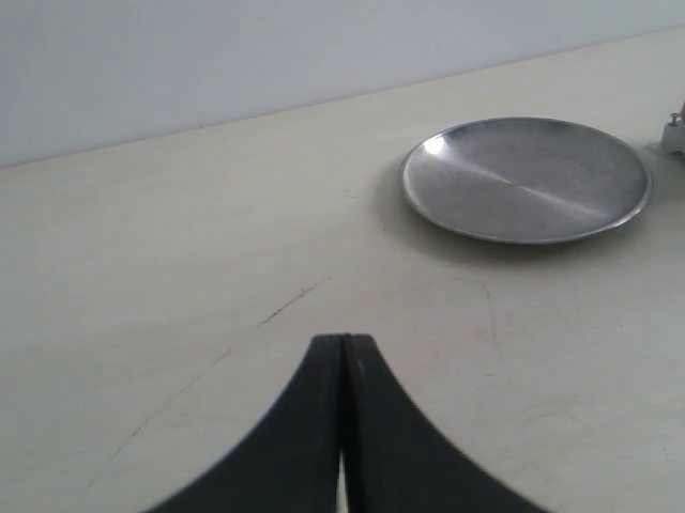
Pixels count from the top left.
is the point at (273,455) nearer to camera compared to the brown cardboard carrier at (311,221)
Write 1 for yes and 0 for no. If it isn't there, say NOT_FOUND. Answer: NOT_FOUND
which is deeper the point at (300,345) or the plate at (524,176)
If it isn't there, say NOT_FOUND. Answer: The plate at (524,176)
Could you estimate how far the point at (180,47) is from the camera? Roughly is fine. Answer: About 24 inches
